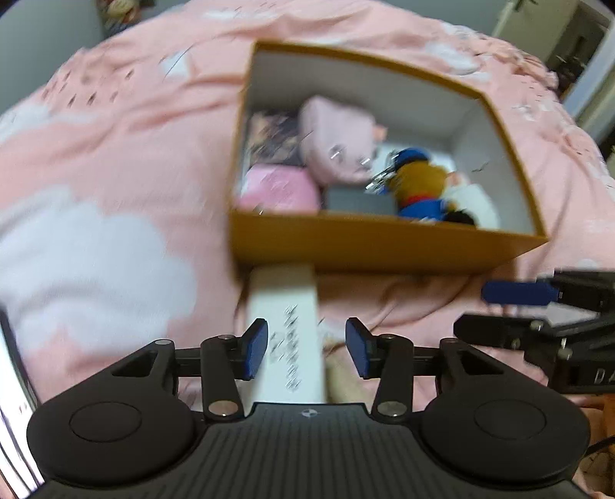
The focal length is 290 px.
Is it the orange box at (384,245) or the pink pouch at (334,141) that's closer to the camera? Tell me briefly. The orange box, it seems.
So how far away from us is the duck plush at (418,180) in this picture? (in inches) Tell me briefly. Estimated at 10.8 inches.
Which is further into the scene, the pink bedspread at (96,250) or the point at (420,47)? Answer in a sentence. The point at (420,47) is further away.
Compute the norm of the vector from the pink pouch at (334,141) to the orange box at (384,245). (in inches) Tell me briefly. ~5.4 inches
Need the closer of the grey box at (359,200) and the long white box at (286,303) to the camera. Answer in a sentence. The long white box is in front.
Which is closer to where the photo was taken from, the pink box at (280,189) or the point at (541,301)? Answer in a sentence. The point at (541,301) is closest.
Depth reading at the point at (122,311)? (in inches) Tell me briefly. 5.2 inches, roughly.
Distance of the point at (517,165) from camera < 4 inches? no
